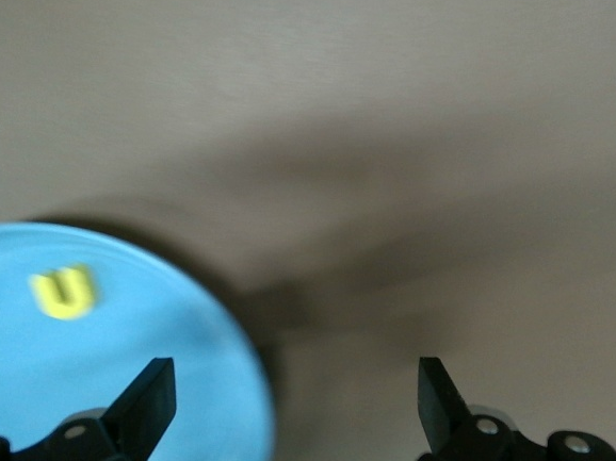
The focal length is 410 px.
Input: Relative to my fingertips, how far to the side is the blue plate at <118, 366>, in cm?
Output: Left: 9.5cm
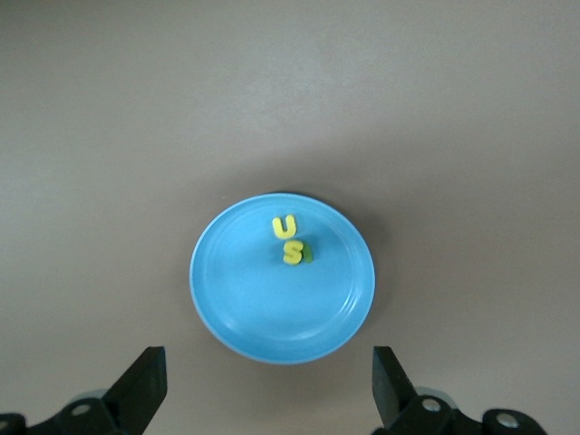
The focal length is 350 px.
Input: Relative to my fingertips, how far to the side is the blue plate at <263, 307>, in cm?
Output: Left: 2.4cm
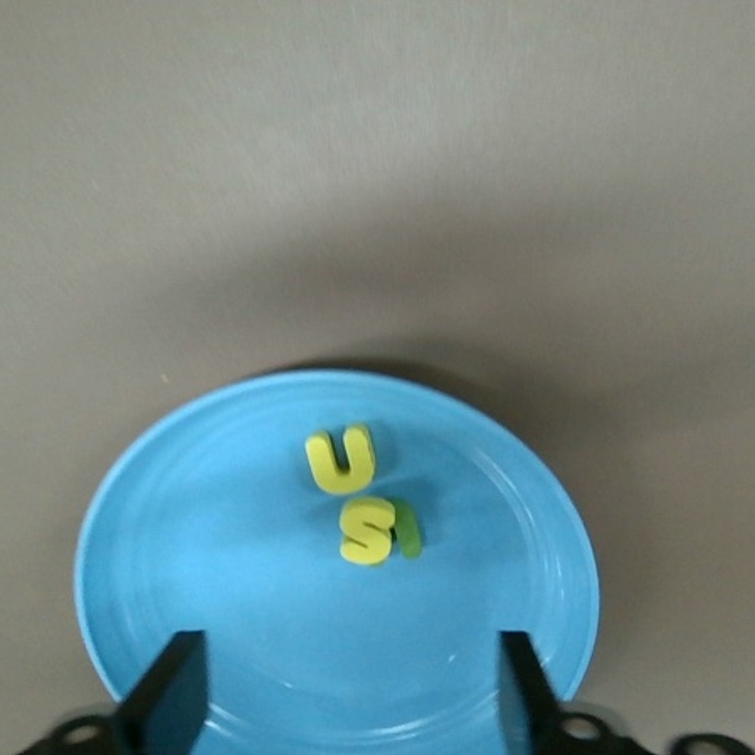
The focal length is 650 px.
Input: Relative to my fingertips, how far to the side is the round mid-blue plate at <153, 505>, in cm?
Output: Left: 8.2cm
